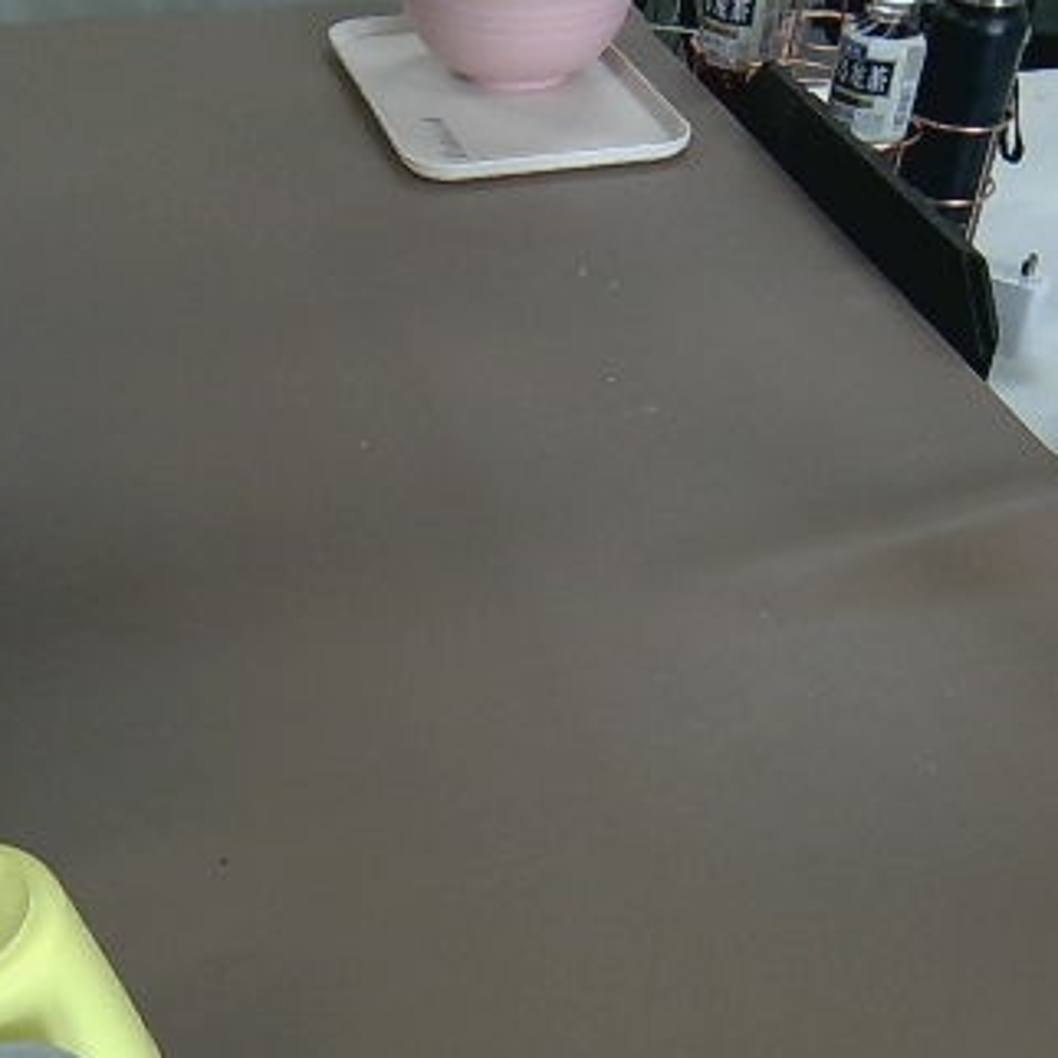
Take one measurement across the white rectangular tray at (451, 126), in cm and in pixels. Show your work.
Real span: about 26.0 cm
Edge pixels: (358, 90), (687, 136)
Span in the image = sqrt((687 - 358)^2 + (136 - 90)^2) = 332 px
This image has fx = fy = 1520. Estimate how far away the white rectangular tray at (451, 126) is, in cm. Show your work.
Depth = focal length * real span / span in the image = 1520 * 26.0 / 332 = 119.0 cm
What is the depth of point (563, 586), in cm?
74.1
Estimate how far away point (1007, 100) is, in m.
1.15
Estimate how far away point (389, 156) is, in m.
1.10
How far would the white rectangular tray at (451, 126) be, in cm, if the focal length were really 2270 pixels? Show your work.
Depth = focal length * real span / span in the image = 2270 * 26.0 / 332 = 177.8 cm
